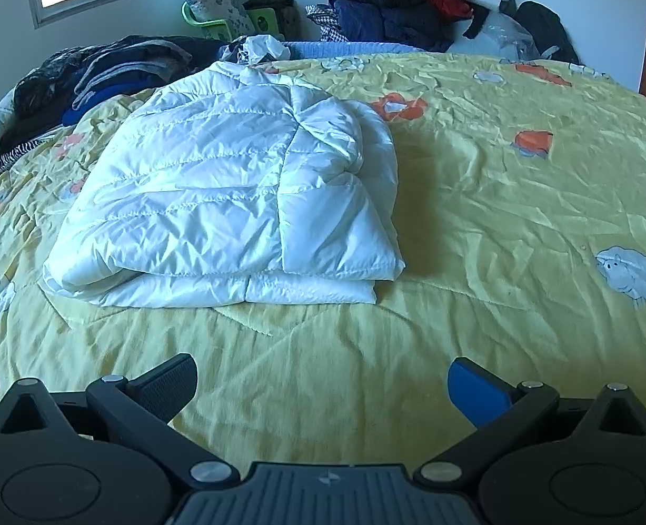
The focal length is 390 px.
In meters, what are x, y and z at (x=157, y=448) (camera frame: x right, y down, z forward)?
(-0.031, 0.034, 0.062)

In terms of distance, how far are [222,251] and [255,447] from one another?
11.1 cm

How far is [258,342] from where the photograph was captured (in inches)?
9.71

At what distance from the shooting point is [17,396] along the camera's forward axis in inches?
2.60

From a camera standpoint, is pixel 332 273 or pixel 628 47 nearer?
pixel 332 273

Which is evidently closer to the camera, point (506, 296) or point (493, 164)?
point (506, 296)

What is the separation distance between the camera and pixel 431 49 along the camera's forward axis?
149.1cm

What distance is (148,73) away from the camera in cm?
73.2

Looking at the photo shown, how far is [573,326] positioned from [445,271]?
10.1 centimetres

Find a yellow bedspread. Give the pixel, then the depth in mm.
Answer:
(490,187), 349 mm

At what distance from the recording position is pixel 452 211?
324 mm

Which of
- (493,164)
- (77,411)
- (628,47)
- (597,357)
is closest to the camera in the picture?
(77,411)

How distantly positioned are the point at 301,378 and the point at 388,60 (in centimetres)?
74.4

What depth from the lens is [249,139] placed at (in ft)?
0.932

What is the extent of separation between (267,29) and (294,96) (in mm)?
2305

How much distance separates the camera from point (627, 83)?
1478mm

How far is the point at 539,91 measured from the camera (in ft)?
1.877

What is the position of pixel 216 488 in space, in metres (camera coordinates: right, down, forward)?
(-0.017, 0.036, 0.053)
